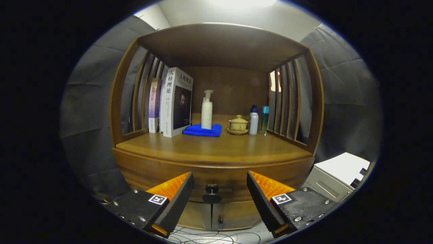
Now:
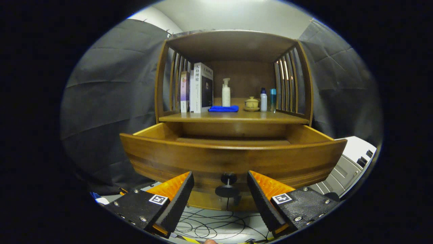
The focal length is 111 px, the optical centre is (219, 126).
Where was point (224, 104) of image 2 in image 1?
[203, 124]
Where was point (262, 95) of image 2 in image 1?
[253, 114]
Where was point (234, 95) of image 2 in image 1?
[217, 112]
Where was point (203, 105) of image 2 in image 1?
[175, 127]
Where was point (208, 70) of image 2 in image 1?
[187, 78]
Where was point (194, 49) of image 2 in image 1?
[172, 49]
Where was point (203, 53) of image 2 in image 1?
[183, 55]
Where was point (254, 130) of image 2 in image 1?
hidden
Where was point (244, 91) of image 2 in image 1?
[229, 107]
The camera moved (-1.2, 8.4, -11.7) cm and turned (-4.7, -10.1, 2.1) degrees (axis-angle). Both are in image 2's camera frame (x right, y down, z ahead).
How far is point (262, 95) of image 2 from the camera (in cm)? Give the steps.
In image 1: (253, 114)
Lens distortion: too large to triangulate
Estimated depth ≈ 50.2 cm
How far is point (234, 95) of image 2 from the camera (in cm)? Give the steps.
In image 1: (217, 112)
Lens distortion: too large to triangulate
Estimated depth ≈ 64.2 cm
